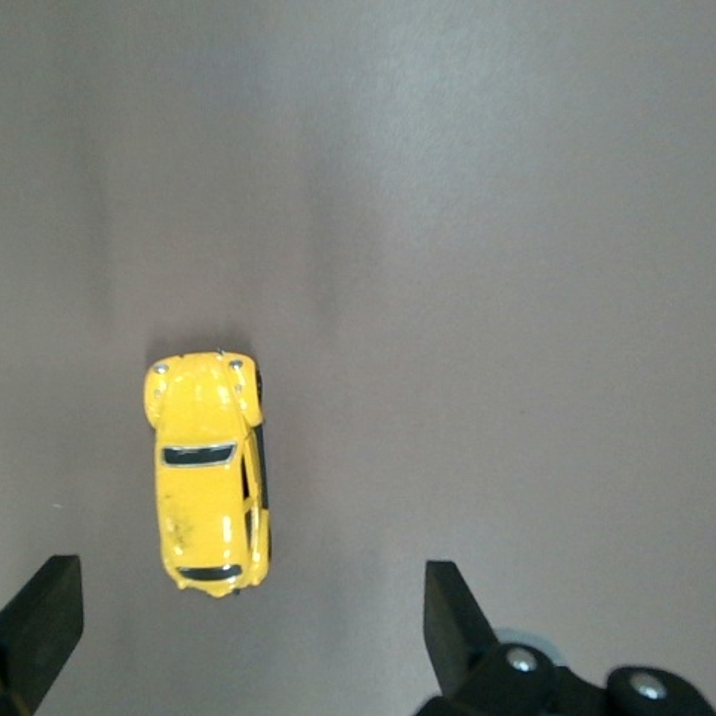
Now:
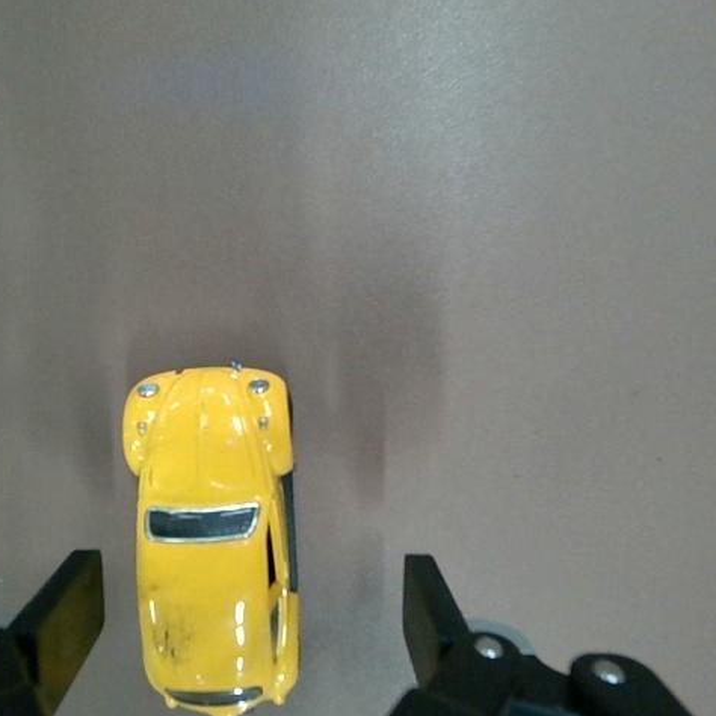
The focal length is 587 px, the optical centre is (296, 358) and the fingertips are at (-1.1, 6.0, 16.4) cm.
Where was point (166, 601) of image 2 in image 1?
[176, 505]
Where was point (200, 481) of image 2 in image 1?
[196, 428]
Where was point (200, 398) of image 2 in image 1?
[195, 373]
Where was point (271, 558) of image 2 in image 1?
[245, 478]
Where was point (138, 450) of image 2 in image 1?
[155, 410]
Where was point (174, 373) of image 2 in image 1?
[178, 357]
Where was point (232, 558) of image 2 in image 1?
[218, 477]
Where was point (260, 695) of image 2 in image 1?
[241, 573]
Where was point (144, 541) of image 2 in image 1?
[160, 467]
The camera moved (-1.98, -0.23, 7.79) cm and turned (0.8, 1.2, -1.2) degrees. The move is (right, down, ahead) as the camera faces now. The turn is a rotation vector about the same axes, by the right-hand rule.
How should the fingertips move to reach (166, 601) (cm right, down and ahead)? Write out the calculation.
In image 1: (176, 505)
Lens distortion: small
Corrected for the turn = (176, 505) rotated by (-0.8, -1.2, 1.2) degrees = (160, 512)
Shift in y = 512 - 601 = -89 px
Pixels from centre = 512 - 358 = 154 px
Depth = (focal length × move down - pixels from centre × move ahead) / shift = (587 × (-0.23) - 154 × 7.79) / (-89) = (-135.01 - 1199.66) / (-89) = -1334.67 / (-89) = 15.0 cm
Right of the camera = (x - centre x) × depth / focal length = (166 - 296) × 15.0 / 587 = -3.3 cm
Down from the camera = (y - centre y) × depth / focal length = (601 - 358) × 15.0 / 587 = 6.2 cm
From the fingertips = (right, down, depth) - fingertips = (-3.3, 6.2, 15.0) - (-1.1, 6.0, 16.4) = (-2.2, 0.2, -1.4) cm
Would the fingertips close on that exact spot? maybe
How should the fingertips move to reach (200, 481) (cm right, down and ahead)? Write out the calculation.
In image 1: (196, 428)
Lens distortion: small
Corrected for the turn = (196, 428) rotated by (-0.8, -1.2, 1.2) degrees = (182, 434)
Shift in y = 434 - 481 = -47 px
Pixels from centre = 434 - 358 = 76 px
Depth = (focal length × move down - pixels from centre × move ahead) / shift = (587 × (-0.23) - 76 × 7.79) / (-47) = (-135.01 - 592.04) / (-47) = -727.05 / (-47) = 15.5 cm
Right of the camera = (x - centre x) × depth / focal length = (200 - 296) × 15.5 / 587 = -2.5 cm
Down from the camera = (y - centre y) × depth / focal length = (481 - 358) × 15.5 / 587 = 3.2 cm
From the fingertips = (right, down, depth) - fingertips = (-2.5, 3.2, 15.5) - (-1.1, 6.0, 16.4) = (-1.4, -2.8, -0.9) cm
Would the fingertips close on that exact spot? no
